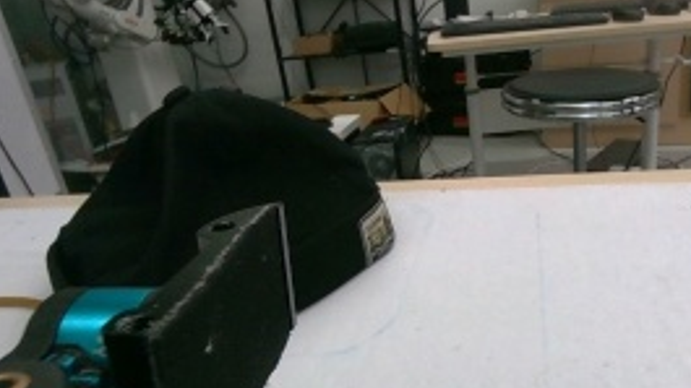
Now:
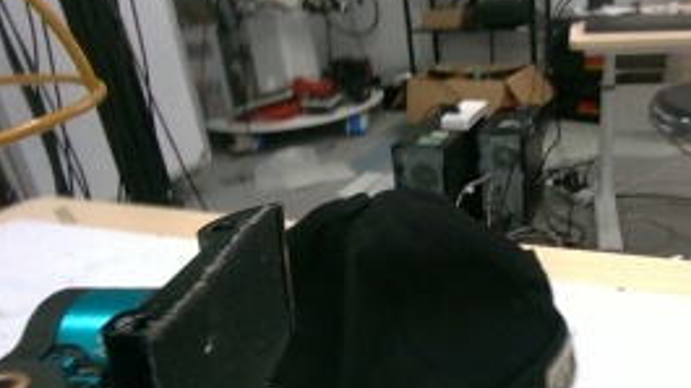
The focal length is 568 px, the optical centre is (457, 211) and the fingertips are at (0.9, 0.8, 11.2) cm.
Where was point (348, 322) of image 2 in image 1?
[169, 179]
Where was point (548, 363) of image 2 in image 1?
[360, 219]
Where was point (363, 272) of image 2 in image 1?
[181, 138]
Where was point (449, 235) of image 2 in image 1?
[264, 115]
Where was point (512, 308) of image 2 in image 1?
[330, 183]
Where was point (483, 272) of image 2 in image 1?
[301, 151]
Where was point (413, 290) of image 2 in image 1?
[233, 160]
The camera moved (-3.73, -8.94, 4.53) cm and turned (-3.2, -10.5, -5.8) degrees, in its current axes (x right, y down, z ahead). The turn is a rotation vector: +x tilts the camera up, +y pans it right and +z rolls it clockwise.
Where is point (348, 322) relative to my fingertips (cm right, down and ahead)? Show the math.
Same point in image 1: (169, 179)
Lens distortion: small
With the camera's turn undone = (169, 179) rotated by (3.2, 10.5, 5.8) degrees = (294, 128)
Parallax in y = 128 - 322 = -194 px
Pixels from centre = 128 - 211 = -83 px
Depth = (focal length * move down - pixels from centre * move ahead) / parallax = (568 * (-8.94) - (-83) * 4.53) / (-194) = (-5077.92 - (-375.99)) / (-194) = -4701.93 / (-194) = 24.2 cm
Right of the camera = (x - centre x) * depth / focal length = (348 - 457) * 24.2 / 568 = -4.6 cm
Down from the camera = (y - centre y) * depth / focal length = (322 - 211) * 24.2 / 568 = 4.7 cm
Offset = (right, down, depth) - fingertips = (-4.6, 4.7, 24.2) - (0.9, 0.8, 11.2) = (-5.5, 3.9, 13.0) cm
Between the fingers? no
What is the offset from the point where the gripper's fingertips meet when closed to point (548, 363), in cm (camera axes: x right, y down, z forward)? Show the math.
Same point in image 1: (360, 219)
Lens distortion: small
With the camera's turn undone = (360, 219) rotated by (3.2, 10.5, 5.8) degrees = (466, 183)
Parallax in y = 183 - 363 = -180 px
Pixels from centre = 183 - 211 = -28 px
Depth = (focal length * move down - pixels from centre * move ahead) / parallax = (568 * (-8.94) - (-28) * 4.53) / (-180) = (-5077.92 - (-126.84)) / (-180) = -4951.08 / (-180) = 27.5 cm
Right of the camera = (x - centre x) * depth / focal length = (548 - 457) * 27.5 / 568 = 4.4 cm
Down from the camera = (y - centre y) * depth / focal length = (363 - 211) * 27.5 / 568 = 7.4 cm
Offset = (right, down, depth) - fingertips = (4.4, 7.4, 27.5) - (0.9, 0.8, 11.2) = (3.5, 6.6, 16.3) cm
Between the fingers? no
